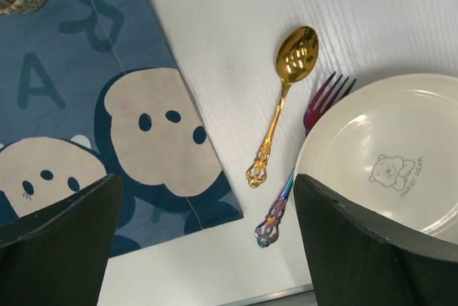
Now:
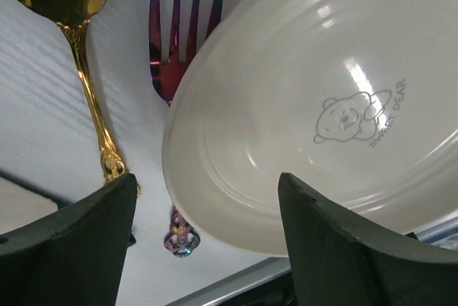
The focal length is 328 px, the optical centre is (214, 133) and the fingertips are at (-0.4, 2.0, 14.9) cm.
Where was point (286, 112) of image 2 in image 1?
[358, 154]
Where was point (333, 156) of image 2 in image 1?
[378, 195]
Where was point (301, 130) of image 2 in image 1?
[363, 169]
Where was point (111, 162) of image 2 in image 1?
[262, 153]
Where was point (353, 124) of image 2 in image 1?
[392, 176]
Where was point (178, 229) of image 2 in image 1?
[271, 219]
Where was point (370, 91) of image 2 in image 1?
[403, 157]
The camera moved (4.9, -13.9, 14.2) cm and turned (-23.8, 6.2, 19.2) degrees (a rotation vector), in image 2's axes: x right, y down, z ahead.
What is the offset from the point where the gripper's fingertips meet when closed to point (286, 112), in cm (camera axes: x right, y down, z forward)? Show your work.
Match in image 1: (358, 154)
Lens distortion: small
Without the rotation = (358, 154) rotated by (23.8, -6.2, -19.2) degrees = (304, -30)
Disparity in y = -30 - 112 = -142 px
Pixels from centre = -30 - 133 = -163 px
Depth = (focal length · move down - pixels from centre · move ahead) / disparity = (328 · (-13.9) - (-163) · 14.2) / (-142) = (-4559.2 - (-2314.6)) / (-142) = -2244.6 / (-142) = 15.8 cm
Right of the camera = (x - centre x) · depth / focal length = (286 - 214) · 15.8 / 328 = 3.5 cm
Down from the camera = (y - centre y) · depth / focal length = (112 - 133) · 15.8 / 328 = -1.0 cm
From the fingertips = (right, down, depth) - fingertips = (3.5, -1.0, 15.8) - (-0.4, 2.0, 14.9) = (3.9, -3.0, 0.9) cm
Between the fingers? no
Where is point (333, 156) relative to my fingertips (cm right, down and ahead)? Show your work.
Match in image 1: (378, 195)
Lens distortion: small
Without the rotation = (378, 195) rotated by (23.8, -6.2, -19.2) degrees = (330, 7)
Disparity in y = 7 - 156 = -149 px
Pixels from centre = 7 - 133 = -126 px
Depth = (focal length · move down - pixels from centre · move ahead) / disparity = (328 · (-13.9) - (-126) · 14.2) / (-149) = (-4559.2 - (-1789.2)) / (-149) = -2770 / (-149) = 18.6 cm
Right of the camera = (x - centre x) · depth / focal length = (333 - 214) · 18.6 / 328 = 6.7 cm
Down from the camera = (y - centre y) · depth / focal length = (156 - 133) · 18.6 / 328 = 1.3 cm
From the fingertips = (right, down, depth) - fingertips = (6.7, 1.3, 18.6) - (-0.4, 2.0, 14.9) = (7.1, -0.7, 3.7) cm
Between the fingers? no
